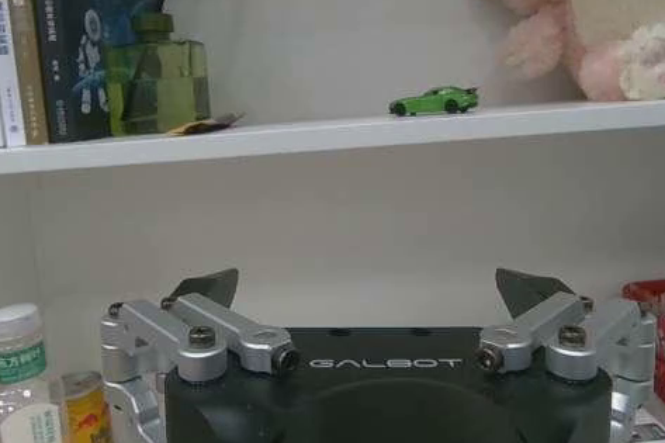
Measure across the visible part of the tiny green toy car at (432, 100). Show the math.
Actual size ≈ 7.8 cm
Edges: (391, 103), (476, 98)
Size in the image = √((476 − 391)² + (103 − 98)²) = 85 px
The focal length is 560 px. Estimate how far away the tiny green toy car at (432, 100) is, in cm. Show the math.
Depth = focal length × actual size ÷ size in the image = 560 × 7.8 ÷ 85 = 51.4 cm
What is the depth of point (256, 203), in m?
0.677
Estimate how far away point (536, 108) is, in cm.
46.9
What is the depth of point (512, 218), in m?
0.678
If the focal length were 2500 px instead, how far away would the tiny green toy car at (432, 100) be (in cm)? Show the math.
Depth = focal length × actual size ÷ size in the image = 2500 × 7.8 ÷ 85 = 229.4 cm
